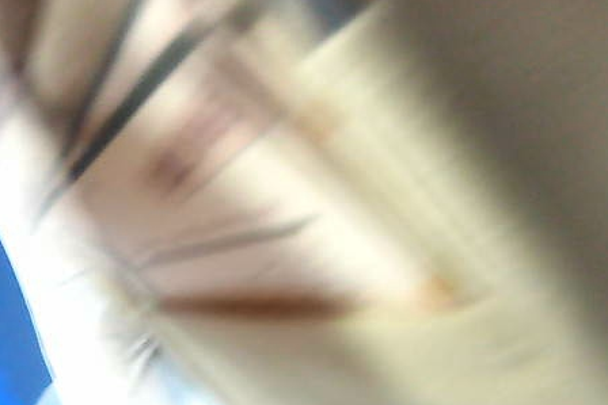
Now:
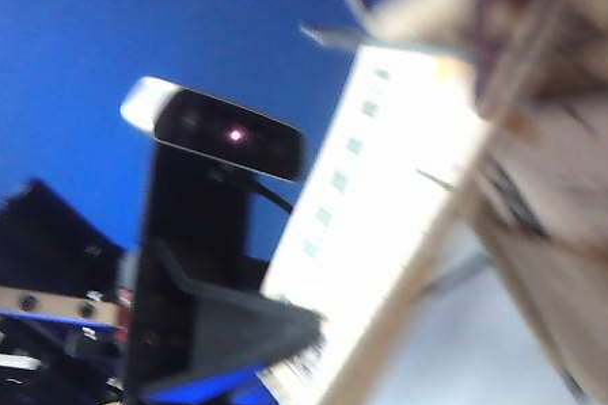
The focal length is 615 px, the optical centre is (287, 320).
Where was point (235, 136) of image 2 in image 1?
moved
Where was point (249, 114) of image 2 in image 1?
moved
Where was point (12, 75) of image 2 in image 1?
out of view
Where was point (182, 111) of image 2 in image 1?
moved
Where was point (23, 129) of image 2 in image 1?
out of view
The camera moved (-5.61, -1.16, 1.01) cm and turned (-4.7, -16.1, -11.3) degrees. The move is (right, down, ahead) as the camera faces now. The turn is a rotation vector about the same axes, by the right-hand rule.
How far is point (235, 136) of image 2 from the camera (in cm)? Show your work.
Match in image 1: it moved, so can't triangulate
Estimated depth ≈ 25.5 cm
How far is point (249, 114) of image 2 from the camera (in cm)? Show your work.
Match in image 1: it moved, so can't triangulate
Estimated depth ≈ 25.5 cm
